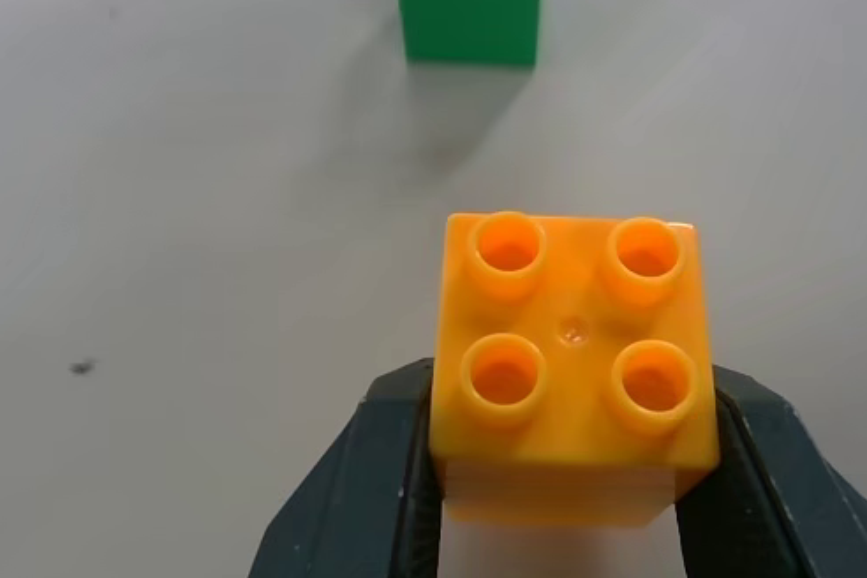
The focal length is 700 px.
[INFO] estimated width of the orange cube: 3.2 centimetres
[INFO] the orange cube distance from lens: 8.0 centimetres
